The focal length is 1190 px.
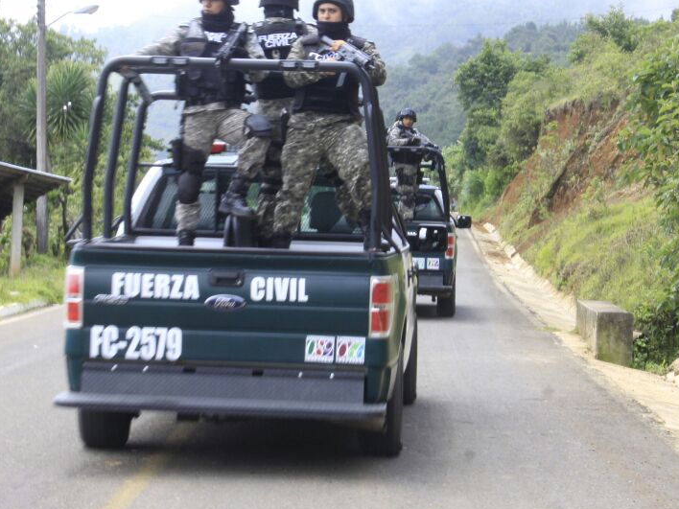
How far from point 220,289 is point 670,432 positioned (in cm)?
416

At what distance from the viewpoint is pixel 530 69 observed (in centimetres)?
6091

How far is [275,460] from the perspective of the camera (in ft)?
24.2

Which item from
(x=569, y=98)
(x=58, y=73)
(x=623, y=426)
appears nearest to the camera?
(x=623, y=426)

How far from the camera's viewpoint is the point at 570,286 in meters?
23.9

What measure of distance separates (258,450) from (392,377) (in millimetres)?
1174

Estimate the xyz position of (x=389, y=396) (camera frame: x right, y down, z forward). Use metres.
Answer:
(0.30, 0.86, 7.20)

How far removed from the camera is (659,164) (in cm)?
1494

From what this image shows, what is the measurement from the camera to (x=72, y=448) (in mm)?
7576

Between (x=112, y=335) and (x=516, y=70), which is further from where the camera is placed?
(x=516, y=70)

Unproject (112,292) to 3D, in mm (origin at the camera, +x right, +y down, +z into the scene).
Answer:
(-1288, 218, 6762)

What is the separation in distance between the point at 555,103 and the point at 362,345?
4010 cm

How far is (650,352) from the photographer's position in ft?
48.7

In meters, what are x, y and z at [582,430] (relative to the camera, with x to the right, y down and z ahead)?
(1.81, 1.31, 8.88)

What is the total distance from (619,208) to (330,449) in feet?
72.9

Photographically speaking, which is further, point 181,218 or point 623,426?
point 623,426

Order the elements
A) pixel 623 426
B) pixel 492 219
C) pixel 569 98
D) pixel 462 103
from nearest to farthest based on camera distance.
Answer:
pixel 623 426 → pixel 569 98 → pixel 492 219 → pixel 462 103

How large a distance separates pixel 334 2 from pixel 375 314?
226cm

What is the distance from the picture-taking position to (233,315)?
6.72 meters

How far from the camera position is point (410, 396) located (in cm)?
967

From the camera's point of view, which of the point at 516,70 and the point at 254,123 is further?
the point at 516,70

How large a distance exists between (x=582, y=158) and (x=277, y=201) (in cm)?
3017

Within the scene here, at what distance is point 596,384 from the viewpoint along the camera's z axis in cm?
1158
